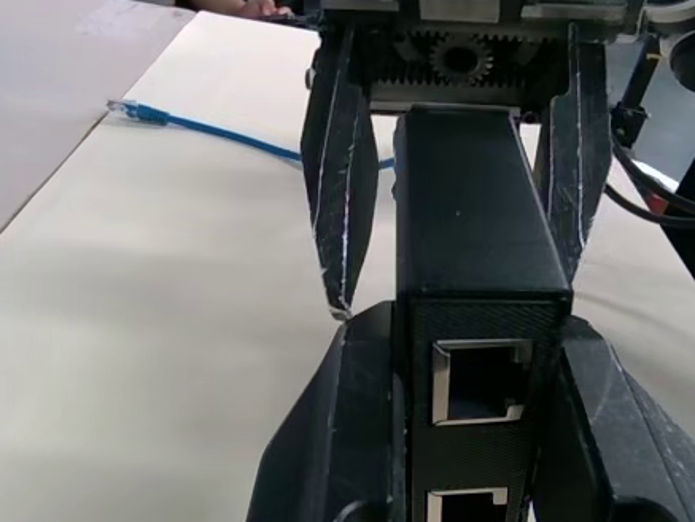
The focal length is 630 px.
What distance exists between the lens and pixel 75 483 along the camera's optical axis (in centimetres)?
21.8

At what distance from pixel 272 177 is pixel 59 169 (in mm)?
123

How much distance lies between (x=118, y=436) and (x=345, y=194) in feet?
0.509

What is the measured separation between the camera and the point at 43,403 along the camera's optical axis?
0.245m

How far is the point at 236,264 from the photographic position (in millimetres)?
328

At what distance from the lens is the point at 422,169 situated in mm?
89

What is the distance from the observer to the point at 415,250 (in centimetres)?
7.5

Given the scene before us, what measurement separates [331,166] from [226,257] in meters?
0.207

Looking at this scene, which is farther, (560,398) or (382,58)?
(382,58)

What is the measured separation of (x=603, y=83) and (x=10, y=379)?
0.237 metres

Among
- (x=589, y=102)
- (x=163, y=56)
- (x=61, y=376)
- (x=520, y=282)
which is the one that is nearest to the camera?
(x=520, y=282)

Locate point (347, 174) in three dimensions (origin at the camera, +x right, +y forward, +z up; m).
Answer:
(0.000, 0.133, 0.018)

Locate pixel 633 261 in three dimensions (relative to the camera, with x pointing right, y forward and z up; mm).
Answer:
(180, 382, 0)

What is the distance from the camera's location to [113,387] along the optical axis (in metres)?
0.254

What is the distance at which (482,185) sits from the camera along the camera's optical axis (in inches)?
3.32

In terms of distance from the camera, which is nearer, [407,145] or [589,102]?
[407,145]

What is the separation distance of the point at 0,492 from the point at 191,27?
0.510 metres

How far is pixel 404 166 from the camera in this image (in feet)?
0.300

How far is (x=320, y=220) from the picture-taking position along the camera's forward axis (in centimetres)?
13.0

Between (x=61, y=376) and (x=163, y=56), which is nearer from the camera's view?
(x=61, y=376)

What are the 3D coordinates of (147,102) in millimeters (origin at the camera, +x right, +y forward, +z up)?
(-144, 475, 114)

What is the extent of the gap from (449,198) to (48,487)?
0.195 meters

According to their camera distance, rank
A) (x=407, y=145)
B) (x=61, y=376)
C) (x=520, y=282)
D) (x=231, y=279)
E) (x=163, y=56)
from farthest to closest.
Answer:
1. (x=163, y=56)
2. (x=231, y=279)
3. (x=61, y=376)
4. (x=407, y=145)
5. (x=520, y=282)
